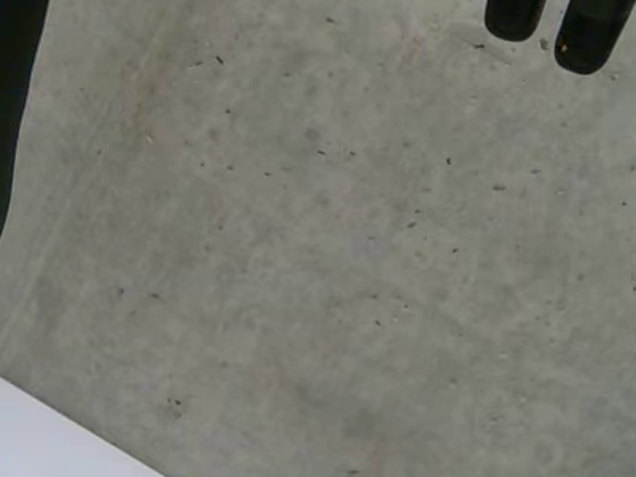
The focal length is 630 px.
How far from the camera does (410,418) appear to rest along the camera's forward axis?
2.185ft

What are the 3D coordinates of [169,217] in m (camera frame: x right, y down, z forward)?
(-0.159, -0.023, 0.678)

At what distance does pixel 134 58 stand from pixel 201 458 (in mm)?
440

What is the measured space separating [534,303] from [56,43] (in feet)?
1.91

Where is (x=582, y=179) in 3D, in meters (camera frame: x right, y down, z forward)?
(0.267, -0.060, 0.630)

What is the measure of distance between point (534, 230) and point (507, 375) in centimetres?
15.2

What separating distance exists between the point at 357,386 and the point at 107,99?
1.342ft

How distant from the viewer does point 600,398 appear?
0.64m

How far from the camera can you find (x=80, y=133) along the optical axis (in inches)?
26.85

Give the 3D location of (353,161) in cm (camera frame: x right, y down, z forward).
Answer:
(3.7, -8.0, 65.4)

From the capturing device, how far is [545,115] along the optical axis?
0.63 m

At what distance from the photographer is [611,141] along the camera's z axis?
0.62 meters

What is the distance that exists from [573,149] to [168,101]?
42.4cm

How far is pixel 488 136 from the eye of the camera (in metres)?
0.64

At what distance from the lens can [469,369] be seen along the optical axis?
0.66m

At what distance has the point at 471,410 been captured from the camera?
65.9 cm

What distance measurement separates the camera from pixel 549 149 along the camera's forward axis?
0.63m
